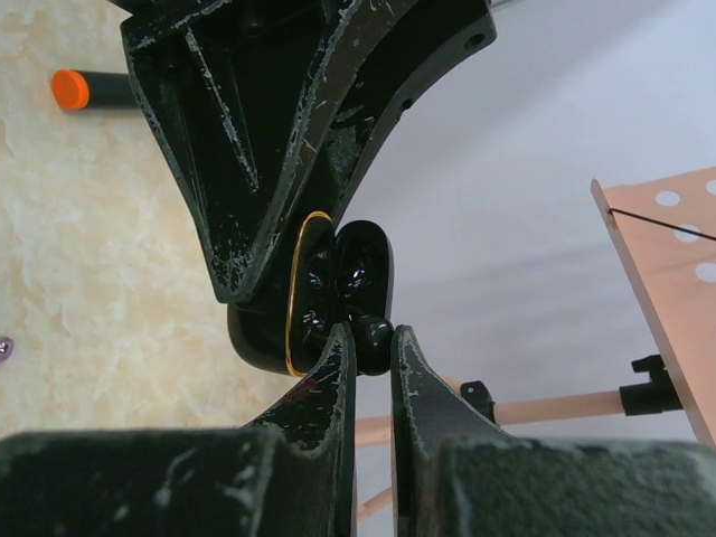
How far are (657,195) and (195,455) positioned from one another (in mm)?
487

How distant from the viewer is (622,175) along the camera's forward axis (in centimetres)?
64.2

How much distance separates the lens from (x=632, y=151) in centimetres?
64.2

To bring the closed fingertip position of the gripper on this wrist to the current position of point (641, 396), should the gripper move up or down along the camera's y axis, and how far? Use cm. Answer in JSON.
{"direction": "down", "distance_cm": 8.0}

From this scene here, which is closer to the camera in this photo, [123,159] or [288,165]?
[288,165]

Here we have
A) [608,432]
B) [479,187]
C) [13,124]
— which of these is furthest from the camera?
[479,187]

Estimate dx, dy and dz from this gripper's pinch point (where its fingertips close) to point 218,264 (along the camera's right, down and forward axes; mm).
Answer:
(-50, -23, 5)

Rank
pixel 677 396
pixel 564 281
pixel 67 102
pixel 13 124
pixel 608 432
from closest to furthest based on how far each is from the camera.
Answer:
pixel 677 396 < pixel 13 124 < pixel 67 102 < pixel 608 432 < pixel 564 281

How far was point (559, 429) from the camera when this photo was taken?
24.26 inches

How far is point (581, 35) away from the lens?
70.3cm

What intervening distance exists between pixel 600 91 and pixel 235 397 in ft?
2.12

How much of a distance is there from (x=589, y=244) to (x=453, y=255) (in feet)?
0.63

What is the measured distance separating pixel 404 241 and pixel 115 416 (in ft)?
1.53

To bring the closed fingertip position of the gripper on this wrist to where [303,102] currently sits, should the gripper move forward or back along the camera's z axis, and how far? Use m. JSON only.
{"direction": "back", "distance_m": 0.018}

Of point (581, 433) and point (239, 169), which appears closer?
point (239, 169)

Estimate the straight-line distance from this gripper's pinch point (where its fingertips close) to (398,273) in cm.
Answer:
60.8

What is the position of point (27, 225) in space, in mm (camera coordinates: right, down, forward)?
(-259, -34, 397)

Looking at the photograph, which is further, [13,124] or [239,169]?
[13,124]

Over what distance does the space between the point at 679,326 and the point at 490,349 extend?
34.2 cm

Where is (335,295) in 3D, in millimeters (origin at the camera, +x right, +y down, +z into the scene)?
(-7, 9, 164)

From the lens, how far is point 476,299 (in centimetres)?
69.6

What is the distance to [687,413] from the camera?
1.017 feet

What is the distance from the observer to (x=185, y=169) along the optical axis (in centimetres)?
15.3

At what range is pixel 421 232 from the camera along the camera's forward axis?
0.75 m

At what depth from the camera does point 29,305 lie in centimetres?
38.6

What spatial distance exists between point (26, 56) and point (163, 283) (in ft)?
0.74

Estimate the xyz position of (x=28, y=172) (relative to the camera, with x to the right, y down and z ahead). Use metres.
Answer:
(-0.265, -0.077, 0.407)
